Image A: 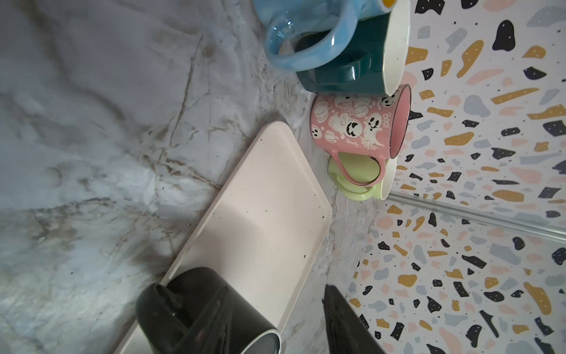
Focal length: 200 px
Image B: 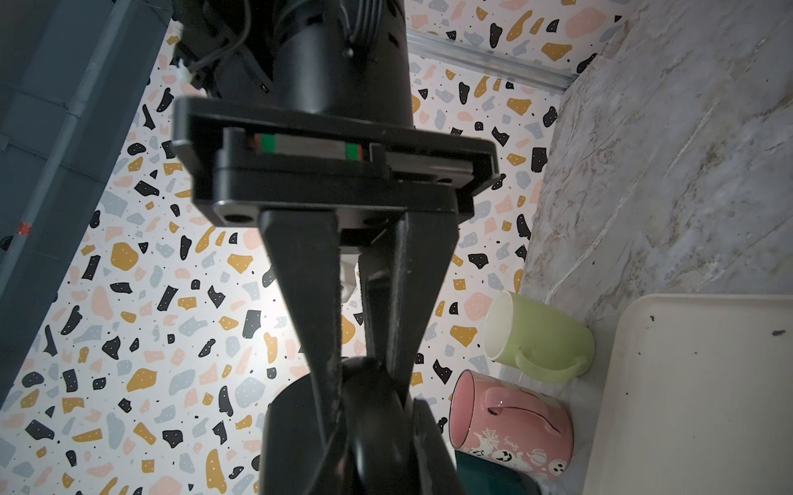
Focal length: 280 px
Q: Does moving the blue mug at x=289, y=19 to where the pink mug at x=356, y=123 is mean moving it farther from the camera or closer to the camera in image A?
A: Farther
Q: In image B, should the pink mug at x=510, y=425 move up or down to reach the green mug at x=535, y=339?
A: Up
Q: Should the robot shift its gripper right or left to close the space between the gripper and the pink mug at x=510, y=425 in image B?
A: Right
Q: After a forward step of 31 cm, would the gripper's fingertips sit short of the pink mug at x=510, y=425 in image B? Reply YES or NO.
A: NO
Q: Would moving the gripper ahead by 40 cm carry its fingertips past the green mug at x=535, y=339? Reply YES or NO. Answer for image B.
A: YES
